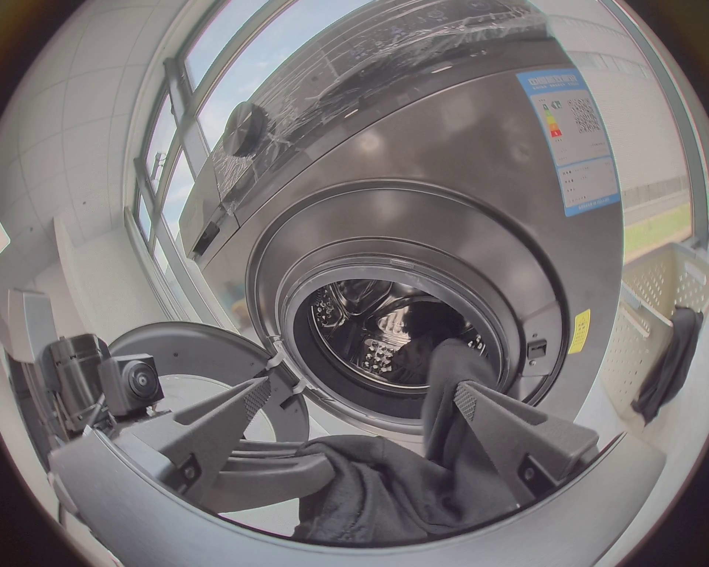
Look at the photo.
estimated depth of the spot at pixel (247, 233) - 22 cm
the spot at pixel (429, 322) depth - 52 cm
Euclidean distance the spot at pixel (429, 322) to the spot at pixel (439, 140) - 48 cm
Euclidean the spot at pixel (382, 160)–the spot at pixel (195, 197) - 30 cm
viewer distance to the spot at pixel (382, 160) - 13 cm
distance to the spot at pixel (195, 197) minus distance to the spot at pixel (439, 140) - 12 cm
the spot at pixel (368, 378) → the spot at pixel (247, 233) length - 36 cm
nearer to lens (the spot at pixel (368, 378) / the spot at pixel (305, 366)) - the spot at pixel (305, 366)
